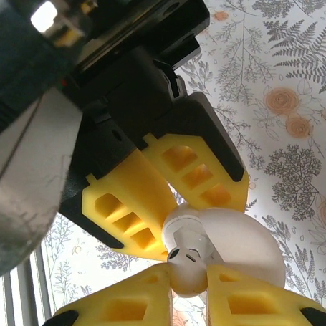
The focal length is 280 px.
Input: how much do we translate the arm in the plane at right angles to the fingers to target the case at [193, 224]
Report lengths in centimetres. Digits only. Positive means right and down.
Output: [+0.2, -0.8]
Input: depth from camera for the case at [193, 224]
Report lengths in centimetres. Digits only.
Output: 10.7
